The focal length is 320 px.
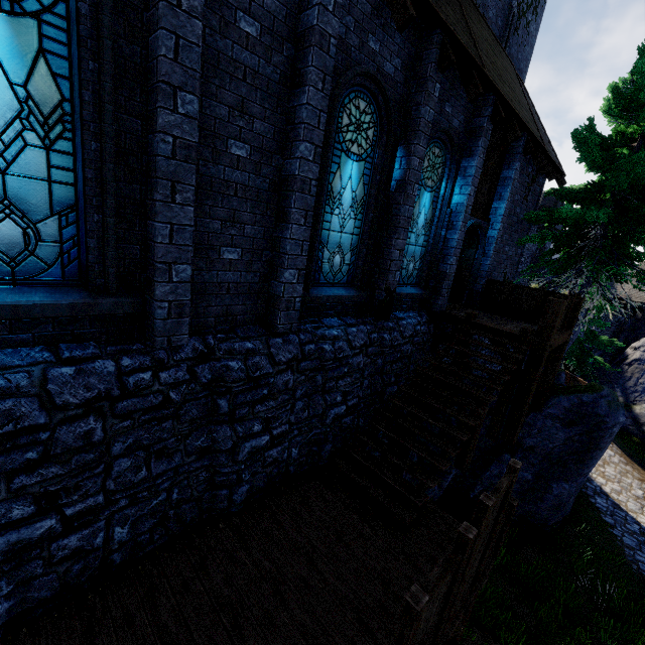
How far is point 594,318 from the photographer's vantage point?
2344 centimetres

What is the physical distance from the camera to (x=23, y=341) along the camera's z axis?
3.65 metres

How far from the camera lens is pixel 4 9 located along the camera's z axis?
293 cm

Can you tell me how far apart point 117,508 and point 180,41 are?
5603 mm

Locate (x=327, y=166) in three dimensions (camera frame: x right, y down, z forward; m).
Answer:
(0.08, -2.76, 5.71)

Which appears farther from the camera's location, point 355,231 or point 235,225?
point 355,231

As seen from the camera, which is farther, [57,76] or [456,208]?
[456,208]

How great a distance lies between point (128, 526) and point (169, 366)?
2168 mm

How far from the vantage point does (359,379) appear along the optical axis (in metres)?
7.46

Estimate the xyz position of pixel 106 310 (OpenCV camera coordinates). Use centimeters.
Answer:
(-266, -14, 397)

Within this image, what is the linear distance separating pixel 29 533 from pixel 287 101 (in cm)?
646

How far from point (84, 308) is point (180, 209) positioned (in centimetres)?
164

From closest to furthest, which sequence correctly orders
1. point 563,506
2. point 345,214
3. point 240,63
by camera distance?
1. point 240,63
2. point 345,214
3. point 563,506

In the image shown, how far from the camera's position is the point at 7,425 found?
3.27m

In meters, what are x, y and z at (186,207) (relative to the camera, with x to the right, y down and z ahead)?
(-1.68, -1.43, 4.01)

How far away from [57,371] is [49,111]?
2.73m

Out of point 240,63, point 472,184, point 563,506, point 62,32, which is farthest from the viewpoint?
point 563,506

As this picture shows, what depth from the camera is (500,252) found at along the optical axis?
13.1 m

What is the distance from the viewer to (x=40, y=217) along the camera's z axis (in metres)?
3.50

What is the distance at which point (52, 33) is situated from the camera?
10.4 ft

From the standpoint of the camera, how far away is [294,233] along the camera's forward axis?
5.26 meters

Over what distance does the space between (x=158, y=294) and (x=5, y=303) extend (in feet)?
4.68

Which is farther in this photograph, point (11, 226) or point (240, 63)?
point (240, 63)
